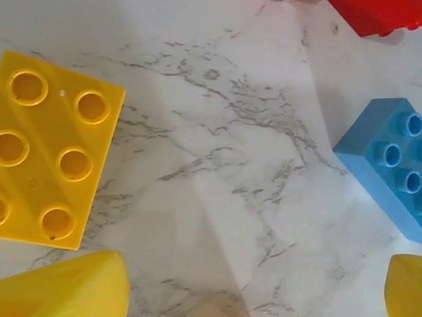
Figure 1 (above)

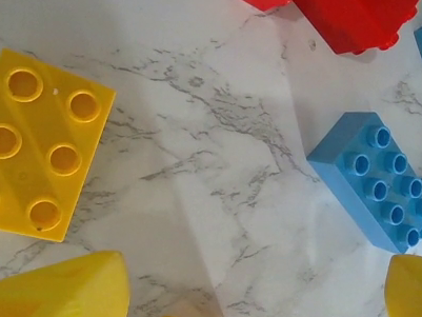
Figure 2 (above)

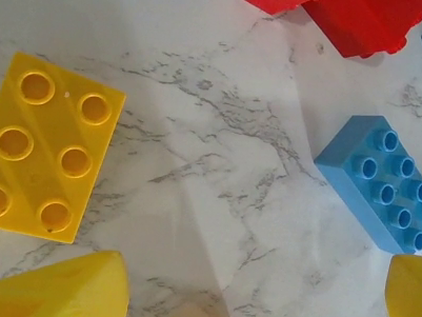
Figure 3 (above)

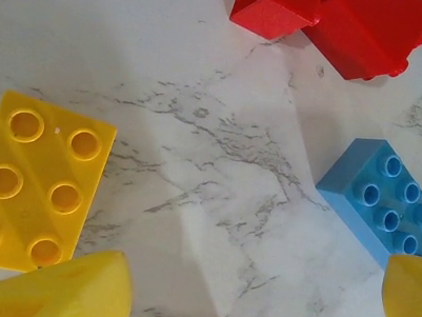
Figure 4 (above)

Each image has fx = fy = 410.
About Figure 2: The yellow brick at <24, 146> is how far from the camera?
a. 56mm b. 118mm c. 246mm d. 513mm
b
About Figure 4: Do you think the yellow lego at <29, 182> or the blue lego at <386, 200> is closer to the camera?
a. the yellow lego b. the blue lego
a
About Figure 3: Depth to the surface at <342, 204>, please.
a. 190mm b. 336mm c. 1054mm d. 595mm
a
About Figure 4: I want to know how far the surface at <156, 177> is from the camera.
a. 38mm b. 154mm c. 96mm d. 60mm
b
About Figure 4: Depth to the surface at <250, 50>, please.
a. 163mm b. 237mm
a
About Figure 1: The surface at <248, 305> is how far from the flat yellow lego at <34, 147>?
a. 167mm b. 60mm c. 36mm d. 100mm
d
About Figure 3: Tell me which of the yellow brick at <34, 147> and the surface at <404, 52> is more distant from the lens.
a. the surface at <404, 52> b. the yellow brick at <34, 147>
a
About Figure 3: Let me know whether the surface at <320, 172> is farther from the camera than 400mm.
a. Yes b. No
b
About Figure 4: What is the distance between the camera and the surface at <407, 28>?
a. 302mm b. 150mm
b
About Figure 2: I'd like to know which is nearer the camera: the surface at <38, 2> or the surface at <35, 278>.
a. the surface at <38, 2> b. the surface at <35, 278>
b
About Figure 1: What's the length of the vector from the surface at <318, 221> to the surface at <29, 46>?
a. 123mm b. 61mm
a
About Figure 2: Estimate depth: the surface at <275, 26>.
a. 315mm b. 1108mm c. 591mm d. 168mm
d
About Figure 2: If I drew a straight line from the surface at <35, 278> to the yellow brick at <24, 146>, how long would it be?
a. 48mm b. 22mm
a
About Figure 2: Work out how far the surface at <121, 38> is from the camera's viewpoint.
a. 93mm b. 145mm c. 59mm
b
